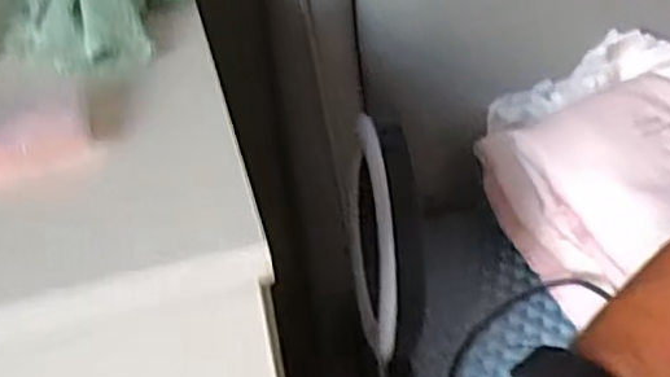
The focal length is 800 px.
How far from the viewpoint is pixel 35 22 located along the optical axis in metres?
0.436

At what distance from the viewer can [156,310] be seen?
320 millimetres

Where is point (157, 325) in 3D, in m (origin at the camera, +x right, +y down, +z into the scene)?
(-0.071, 0.054, 0.326)

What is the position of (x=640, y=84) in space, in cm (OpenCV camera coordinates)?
(23.5, -8.0, 60.6)

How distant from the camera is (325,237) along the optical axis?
834mm

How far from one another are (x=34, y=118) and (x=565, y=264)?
15.58 inches

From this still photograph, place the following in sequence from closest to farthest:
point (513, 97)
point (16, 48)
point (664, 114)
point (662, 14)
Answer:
point (16, 48), point (664, 114), point (513, 97), point (662, 14)

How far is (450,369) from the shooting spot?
0.628 meters

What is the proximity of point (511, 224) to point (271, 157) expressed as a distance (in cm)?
24.0

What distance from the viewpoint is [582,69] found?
0.636 m

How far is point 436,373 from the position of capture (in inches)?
24.90

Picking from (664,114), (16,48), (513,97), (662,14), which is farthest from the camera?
(662,14)

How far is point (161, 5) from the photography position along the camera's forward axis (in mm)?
461

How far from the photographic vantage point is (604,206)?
546 mm

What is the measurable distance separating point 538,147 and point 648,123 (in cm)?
8.4

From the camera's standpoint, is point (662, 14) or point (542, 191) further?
point (662, 14)

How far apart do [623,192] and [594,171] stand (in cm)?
2.4

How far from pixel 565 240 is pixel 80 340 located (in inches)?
15.49

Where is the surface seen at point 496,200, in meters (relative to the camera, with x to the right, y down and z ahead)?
(0.140, 0.009, 0.689)

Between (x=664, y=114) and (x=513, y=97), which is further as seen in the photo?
(x=513, y=97)

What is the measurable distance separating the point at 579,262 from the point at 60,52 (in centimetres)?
38.4

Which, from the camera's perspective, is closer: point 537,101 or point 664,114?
point 664,114

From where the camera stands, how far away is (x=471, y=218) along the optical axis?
2.577 ft
